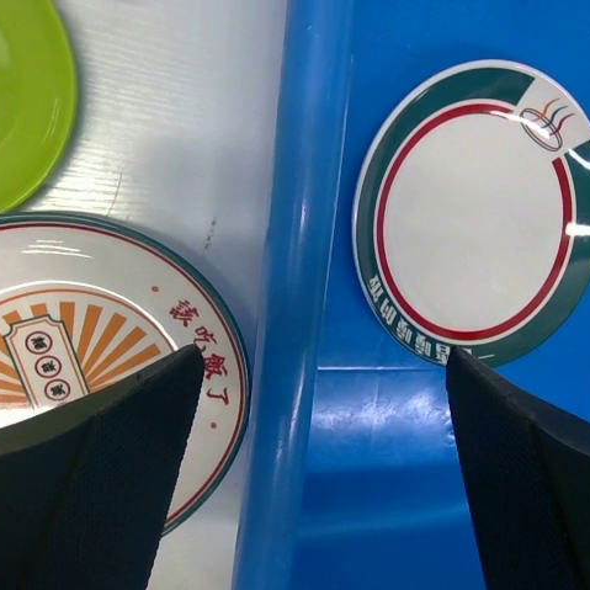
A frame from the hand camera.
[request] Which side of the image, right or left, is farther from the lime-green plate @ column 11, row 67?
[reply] right
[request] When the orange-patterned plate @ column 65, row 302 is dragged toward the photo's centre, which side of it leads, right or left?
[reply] right
